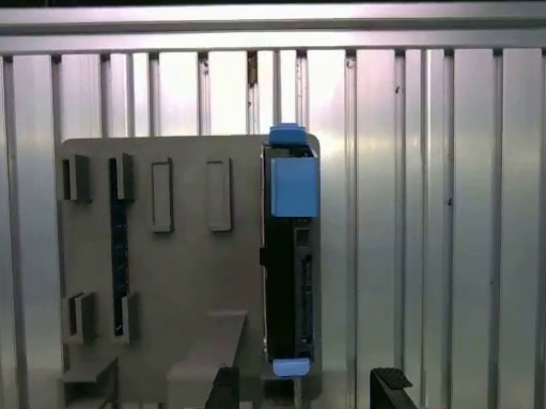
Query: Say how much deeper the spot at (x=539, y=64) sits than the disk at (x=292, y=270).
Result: 152 mm
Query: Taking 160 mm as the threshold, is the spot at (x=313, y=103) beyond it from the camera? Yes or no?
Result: Yes
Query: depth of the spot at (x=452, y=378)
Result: 347 mm
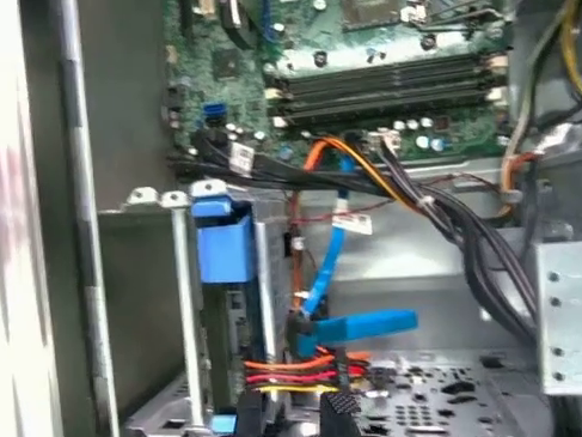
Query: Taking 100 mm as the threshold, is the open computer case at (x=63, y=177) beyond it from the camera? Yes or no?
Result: Yes
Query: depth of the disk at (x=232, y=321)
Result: 227 mm
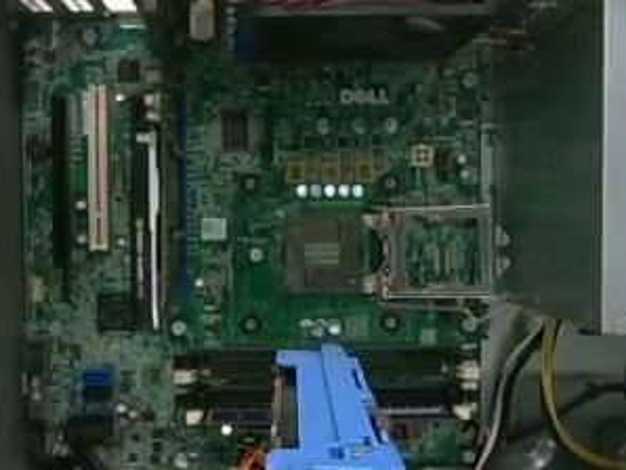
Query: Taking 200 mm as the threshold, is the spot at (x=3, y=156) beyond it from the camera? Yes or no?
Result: Yes
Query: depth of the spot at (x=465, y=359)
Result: 446 mm
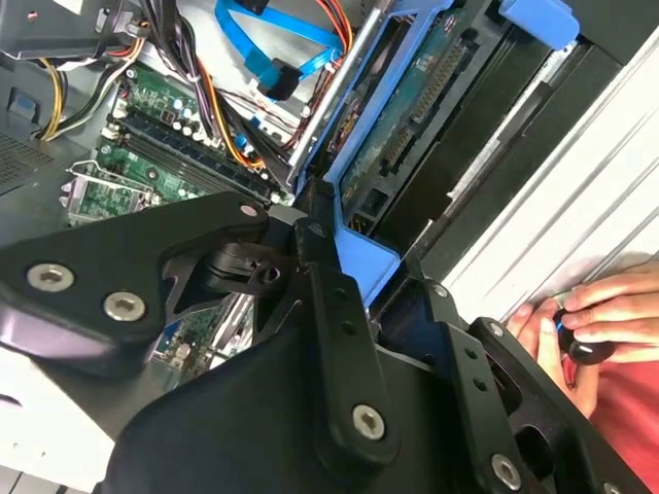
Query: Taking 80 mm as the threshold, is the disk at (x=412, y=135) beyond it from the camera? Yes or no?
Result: Yes
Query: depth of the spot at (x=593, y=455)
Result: 83 mm
